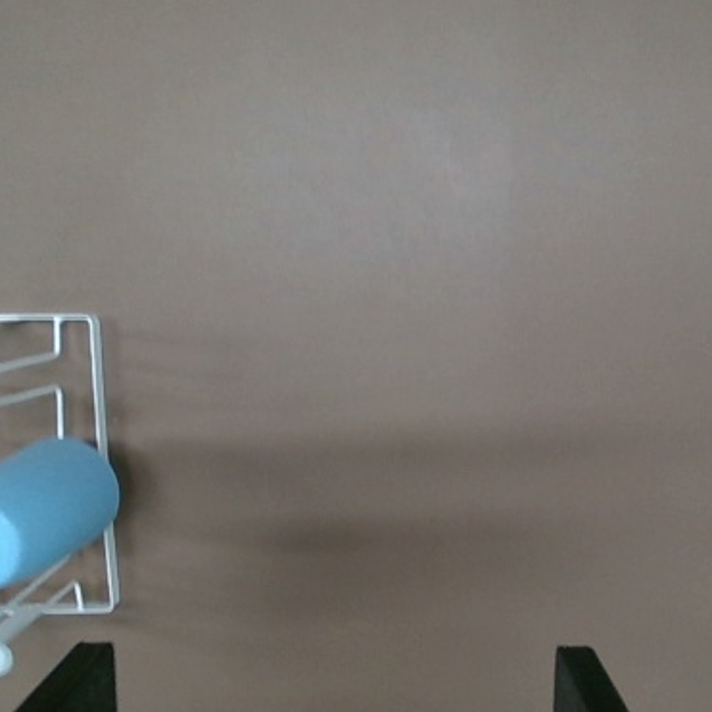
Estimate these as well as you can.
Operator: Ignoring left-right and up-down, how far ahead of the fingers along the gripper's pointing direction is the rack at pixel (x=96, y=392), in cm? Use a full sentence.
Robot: In the gripper's forward direction, the gap from the tips to the rack at pixel (x=96, y=392) measures 39.6 cm.
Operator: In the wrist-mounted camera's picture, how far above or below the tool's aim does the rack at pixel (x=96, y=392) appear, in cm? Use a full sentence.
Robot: The tool-frame vertical offset from the gripper line to the rack at pixel (x=96, y=392) comes out to 1.9 cm up.
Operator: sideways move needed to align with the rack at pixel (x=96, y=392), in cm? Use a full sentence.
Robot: The TCP must translate sideways to align with the rack at pixel (x=96, y=392), by 20.8 cm to the left.
